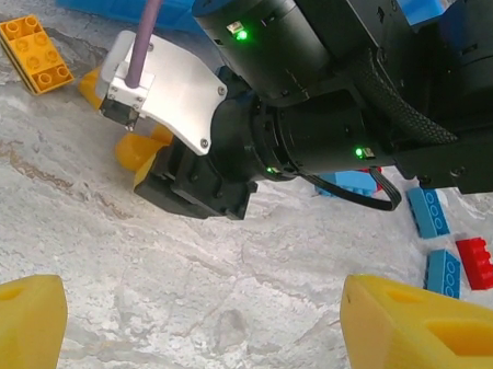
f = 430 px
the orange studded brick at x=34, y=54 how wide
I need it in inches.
1.4 inches.
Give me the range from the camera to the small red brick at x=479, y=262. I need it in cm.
54.4 centimeters.
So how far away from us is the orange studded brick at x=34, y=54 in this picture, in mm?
335 millimeters.
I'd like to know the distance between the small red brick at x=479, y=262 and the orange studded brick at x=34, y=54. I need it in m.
0.577 meters.
